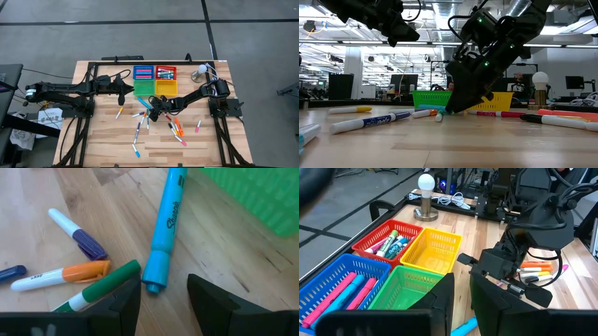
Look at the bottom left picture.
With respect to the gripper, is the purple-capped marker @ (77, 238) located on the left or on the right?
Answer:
left
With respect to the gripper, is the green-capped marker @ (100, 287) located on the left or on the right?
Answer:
left
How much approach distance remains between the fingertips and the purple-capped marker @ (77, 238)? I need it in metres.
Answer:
0.032 metres
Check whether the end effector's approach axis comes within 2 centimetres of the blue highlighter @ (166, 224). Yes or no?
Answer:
no
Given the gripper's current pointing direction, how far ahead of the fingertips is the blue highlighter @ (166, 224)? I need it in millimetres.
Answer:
20 millimetres
